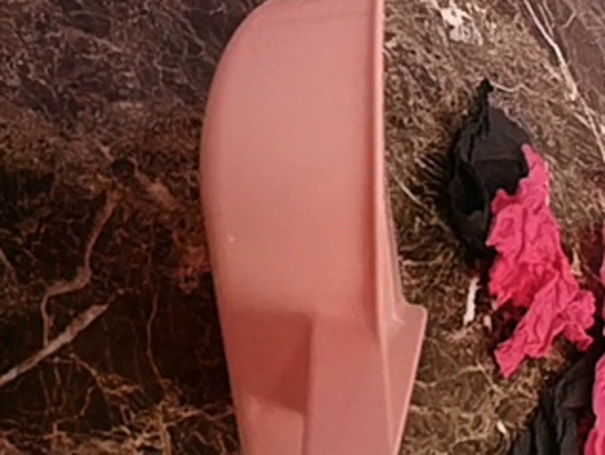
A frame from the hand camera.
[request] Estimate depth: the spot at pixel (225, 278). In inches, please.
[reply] That's 4.8 inches.
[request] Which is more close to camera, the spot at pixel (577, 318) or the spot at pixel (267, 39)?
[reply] The spot at pixel (267, 39).
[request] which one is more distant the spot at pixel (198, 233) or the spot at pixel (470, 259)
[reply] The spot at pixel (470, 259), I'd say.
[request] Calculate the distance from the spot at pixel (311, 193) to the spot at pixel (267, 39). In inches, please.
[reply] That's roughly 1.2 inches.
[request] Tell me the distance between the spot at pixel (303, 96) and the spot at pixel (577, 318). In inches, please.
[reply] Approximately 9.9 inches.
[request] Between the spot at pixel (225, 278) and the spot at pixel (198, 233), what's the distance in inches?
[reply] 3.4 inches
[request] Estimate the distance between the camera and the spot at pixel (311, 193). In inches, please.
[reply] Its depth is about 4.4 inches.
